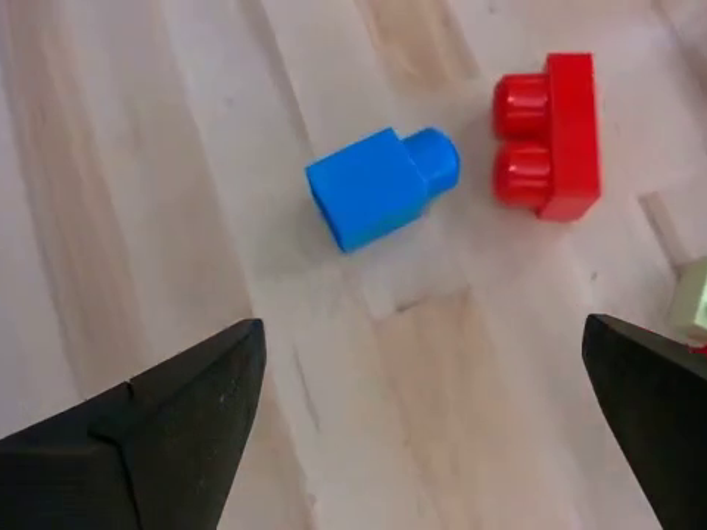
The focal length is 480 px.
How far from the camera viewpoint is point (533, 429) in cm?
18.8

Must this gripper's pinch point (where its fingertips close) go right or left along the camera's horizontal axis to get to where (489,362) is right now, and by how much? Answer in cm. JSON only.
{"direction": "right", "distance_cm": 3.7}

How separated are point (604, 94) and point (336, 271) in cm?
15.3

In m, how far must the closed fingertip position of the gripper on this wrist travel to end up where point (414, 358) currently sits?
0.091

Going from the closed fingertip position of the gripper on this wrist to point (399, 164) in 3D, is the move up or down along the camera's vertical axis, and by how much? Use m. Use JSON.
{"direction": "up", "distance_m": 0.056}

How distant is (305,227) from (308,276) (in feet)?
0.071

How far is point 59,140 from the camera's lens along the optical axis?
0.224 metres

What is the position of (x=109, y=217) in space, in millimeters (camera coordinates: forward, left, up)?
(215, 105, 21)

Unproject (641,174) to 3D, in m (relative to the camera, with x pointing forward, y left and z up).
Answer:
(0.209, -0.132, 0.042)

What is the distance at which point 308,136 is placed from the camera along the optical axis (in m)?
0.220

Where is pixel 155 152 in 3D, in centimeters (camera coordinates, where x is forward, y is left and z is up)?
(22.1, 8.8, 5.0)

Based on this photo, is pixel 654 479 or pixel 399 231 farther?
pixel 399 231

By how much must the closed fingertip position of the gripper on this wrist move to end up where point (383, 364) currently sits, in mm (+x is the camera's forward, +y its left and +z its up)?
(88, 7, -23)

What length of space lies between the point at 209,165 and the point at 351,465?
14.1cm

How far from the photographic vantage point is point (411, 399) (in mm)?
193

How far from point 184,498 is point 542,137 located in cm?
17.9

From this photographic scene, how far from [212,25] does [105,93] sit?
5.9 centimetres

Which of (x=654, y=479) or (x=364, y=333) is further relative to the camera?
(x=364, y=333)

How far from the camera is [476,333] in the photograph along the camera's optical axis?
0.647ft

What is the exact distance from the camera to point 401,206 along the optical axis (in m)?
0.179

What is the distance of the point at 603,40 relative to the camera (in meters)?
0.225

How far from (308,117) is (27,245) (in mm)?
132

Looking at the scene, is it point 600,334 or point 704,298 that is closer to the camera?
point 600,334

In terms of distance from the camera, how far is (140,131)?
0.733ft

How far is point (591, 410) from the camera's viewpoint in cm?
18.8
